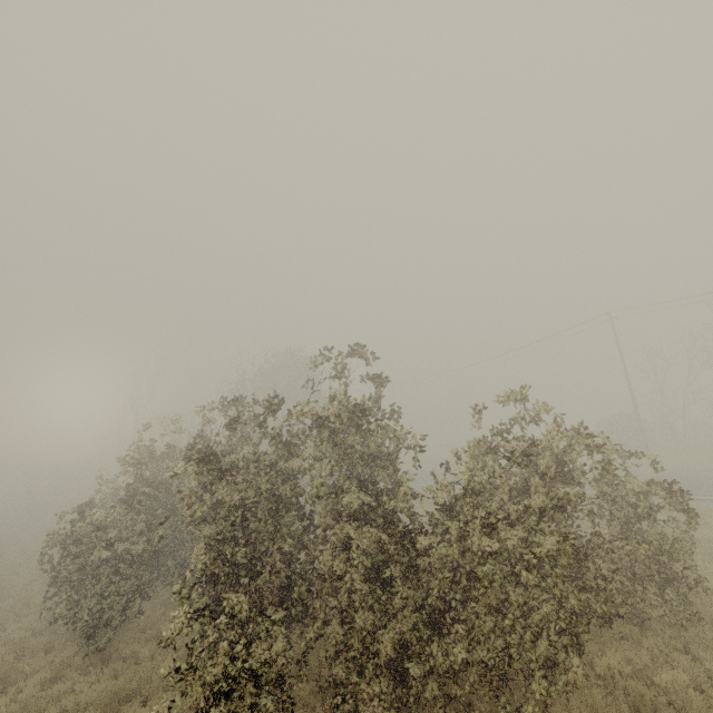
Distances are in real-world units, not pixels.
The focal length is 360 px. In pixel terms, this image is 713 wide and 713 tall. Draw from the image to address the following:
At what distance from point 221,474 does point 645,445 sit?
3358cm

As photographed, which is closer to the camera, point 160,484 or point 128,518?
point 128,518

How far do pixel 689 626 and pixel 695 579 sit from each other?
140 cm

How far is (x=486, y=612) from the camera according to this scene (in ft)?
21.2

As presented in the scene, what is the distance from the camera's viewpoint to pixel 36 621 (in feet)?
43.2

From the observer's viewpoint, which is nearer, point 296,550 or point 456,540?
point 456,540

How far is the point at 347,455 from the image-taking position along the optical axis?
29.8ft

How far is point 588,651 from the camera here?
302 inches

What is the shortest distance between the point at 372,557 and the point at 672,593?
6630 mm

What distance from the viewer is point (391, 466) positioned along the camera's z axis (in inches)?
344

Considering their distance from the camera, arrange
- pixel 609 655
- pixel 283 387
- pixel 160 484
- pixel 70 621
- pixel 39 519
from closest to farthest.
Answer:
1. pixel 609 655
2. pixel 70 621
3. pixel 160 484
4. pixel 283 387
5. pixel 39 519

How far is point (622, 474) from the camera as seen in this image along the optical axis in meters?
22.8

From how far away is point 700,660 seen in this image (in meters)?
7.24

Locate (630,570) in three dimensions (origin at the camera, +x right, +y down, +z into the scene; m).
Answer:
(6.37, 5.00, 8.30)

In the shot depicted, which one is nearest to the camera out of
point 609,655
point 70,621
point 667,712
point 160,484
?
point 667,712

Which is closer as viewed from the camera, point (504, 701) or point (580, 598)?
point (504, 701)

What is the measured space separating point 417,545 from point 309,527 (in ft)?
9.69

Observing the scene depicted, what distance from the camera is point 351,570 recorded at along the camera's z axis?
22.1 ft

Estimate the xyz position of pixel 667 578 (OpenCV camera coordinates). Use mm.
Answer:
(6960, 4968, 7969)

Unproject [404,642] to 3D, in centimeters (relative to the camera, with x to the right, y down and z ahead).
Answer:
(89, 527, 657)
